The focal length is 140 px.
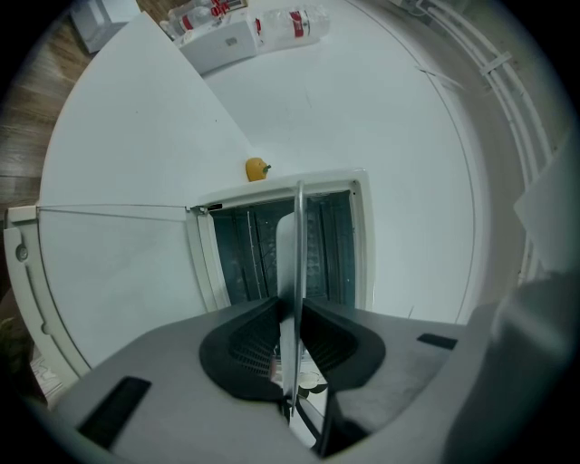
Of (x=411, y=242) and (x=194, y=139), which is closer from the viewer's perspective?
(x=194, y=139)

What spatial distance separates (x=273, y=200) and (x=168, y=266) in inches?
6.60

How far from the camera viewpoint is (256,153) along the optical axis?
56.6cm

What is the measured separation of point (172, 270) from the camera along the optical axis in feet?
0.465

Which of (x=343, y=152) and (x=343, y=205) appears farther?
(x=343, y=152)

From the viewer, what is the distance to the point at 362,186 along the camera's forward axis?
0.530 ft

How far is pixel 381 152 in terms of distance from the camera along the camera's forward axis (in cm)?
52.5

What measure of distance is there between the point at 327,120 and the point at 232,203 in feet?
2.130

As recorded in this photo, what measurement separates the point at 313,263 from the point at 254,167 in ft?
1.292

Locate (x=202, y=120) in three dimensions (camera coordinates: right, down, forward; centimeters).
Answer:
(-18.3, -23.8, 21.3)

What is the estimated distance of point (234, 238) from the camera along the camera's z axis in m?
0.269

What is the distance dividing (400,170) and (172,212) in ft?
2.748

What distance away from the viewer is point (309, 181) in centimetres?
16.7

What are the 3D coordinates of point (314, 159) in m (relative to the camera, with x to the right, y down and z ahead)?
(0.114, -0.316, 0.552)

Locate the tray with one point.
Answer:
(295, 236)

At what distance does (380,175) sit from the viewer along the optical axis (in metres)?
0.537

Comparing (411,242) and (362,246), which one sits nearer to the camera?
(362,246)

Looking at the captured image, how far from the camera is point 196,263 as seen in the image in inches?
6.69
